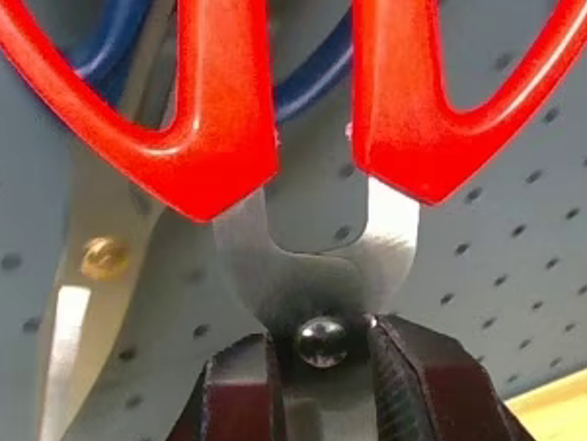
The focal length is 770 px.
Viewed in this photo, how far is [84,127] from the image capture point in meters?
0.08

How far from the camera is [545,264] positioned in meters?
0.31

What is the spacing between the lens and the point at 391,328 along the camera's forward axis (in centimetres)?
9.5

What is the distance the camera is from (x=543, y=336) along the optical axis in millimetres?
347

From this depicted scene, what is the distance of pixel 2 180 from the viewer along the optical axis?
18.5 centimetres

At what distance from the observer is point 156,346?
0.789 feet

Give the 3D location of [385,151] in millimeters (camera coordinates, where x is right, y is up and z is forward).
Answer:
(10, 7, 84)

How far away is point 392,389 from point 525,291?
0.24 meters

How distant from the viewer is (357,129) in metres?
0.08

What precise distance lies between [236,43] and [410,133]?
21 millimetres

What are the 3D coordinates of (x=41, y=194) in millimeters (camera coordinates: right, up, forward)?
(-63, 6, 190)

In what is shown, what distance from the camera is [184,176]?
81mm

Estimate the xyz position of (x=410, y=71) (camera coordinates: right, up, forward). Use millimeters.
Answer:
(12, 15, 80)

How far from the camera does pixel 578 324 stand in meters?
0.35
